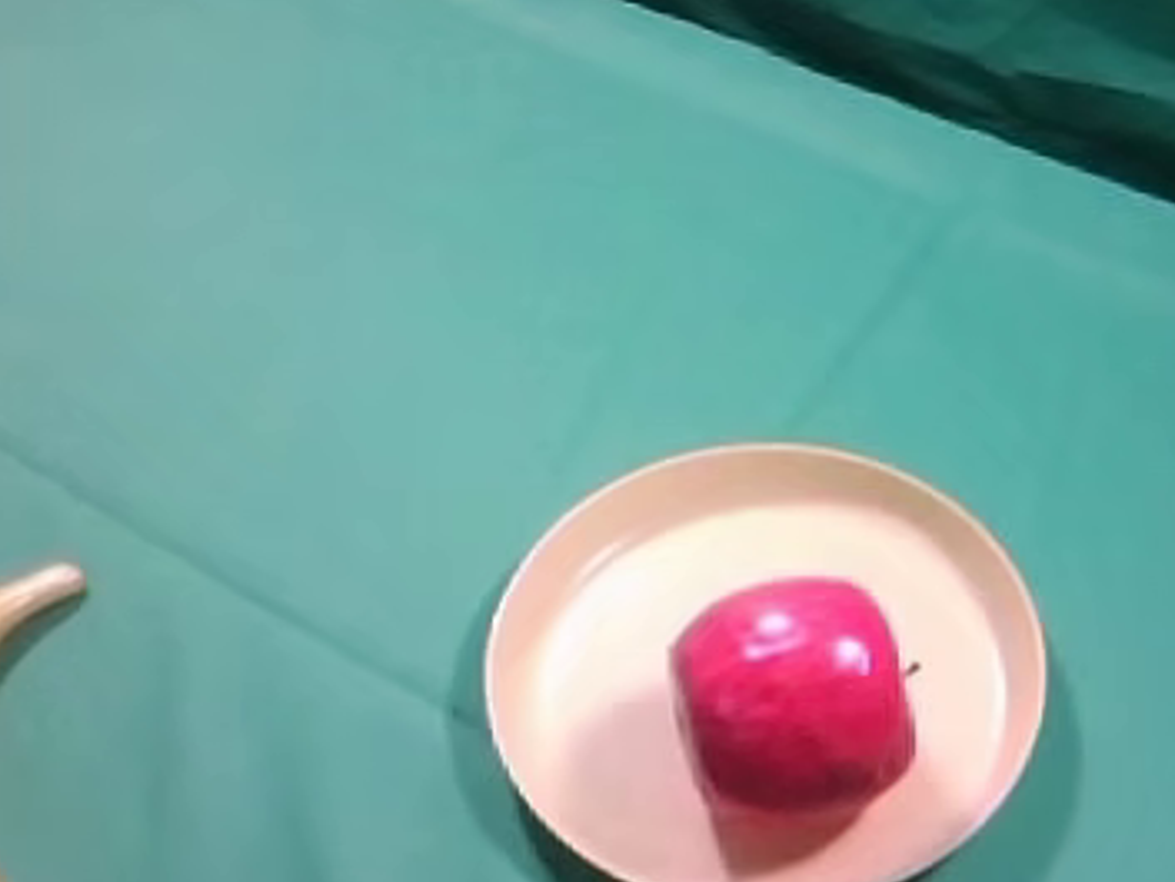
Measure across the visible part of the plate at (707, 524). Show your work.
Actual span ≈ 18.4 cm
Edge pixels: (487, 677), (1046, 677)
Span in pixels = 1046 - 487 = 559 px
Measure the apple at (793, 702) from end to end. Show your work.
Actual span ≈ 6.9 cm
Edge pixels: (776, 579), (809, 810)
Span in pixels = √((809 - 776)² + (810 - 579)²) = 233 px
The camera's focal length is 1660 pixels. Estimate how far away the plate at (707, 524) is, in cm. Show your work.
Distance from the camera = focal length · actual span / span in pixels = 1660 · 18.4 / 559 = 54.6 cm
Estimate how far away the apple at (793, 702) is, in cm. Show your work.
Distance from the camera = focal length · actual span / span in pixels = 1660 · 6.9 / 233 = 49.2 cm
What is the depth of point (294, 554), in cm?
60.2
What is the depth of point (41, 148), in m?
0.739
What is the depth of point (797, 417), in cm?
62.8
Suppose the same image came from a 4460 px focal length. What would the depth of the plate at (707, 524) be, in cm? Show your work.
Distance from the camera = focal length · actual span / span in pixels = 4460 · 18.4 / 559 = 146.8 cm
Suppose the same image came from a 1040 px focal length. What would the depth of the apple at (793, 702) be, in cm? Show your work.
Distance from the camera = focal length · actual span / span in pixels = 1040 · 6.9 / 233 = 30.8 cm
